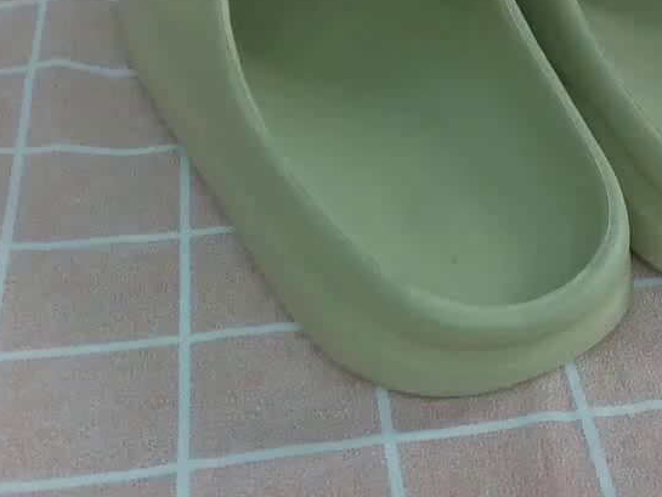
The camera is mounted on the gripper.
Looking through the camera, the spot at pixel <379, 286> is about 25.3 centimetres away.
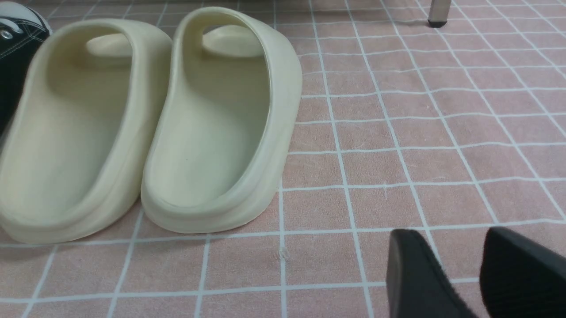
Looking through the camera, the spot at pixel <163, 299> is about 27.2 centimetres away.
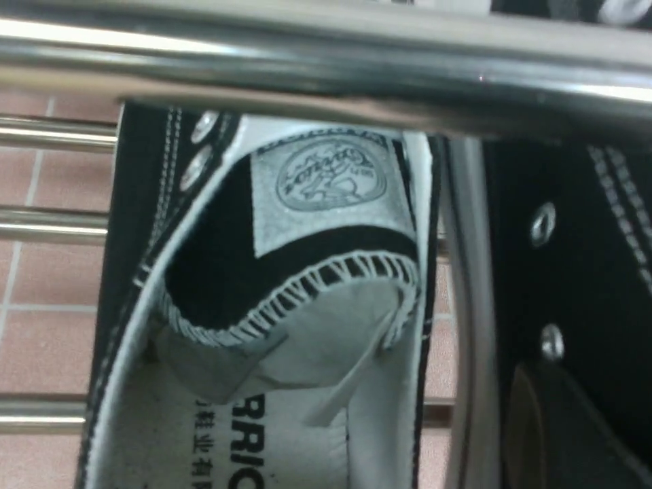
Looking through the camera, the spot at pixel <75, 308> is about 26.6 centimetres away.
